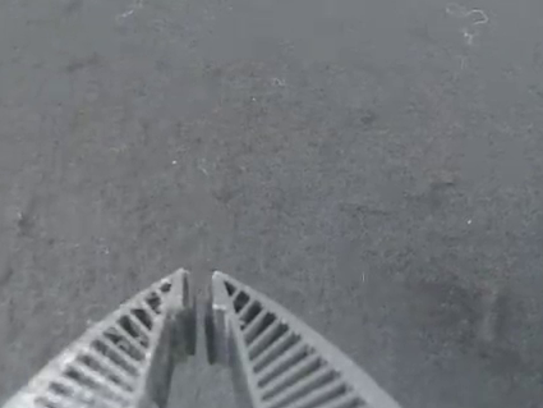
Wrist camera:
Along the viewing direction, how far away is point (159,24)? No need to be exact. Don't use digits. Two hundred ninety-two millimetres
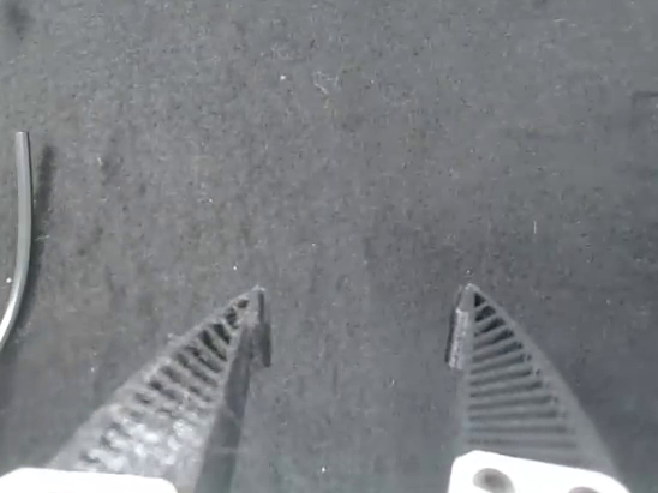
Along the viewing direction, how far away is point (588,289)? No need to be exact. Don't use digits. One hundred fifty-seven millimetres
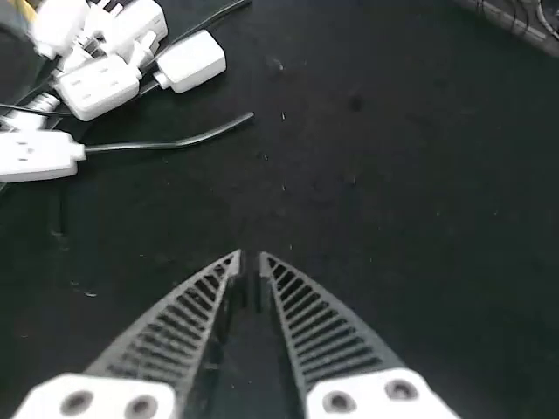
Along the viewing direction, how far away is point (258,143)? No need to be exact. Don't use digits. Three hundred one millimetres
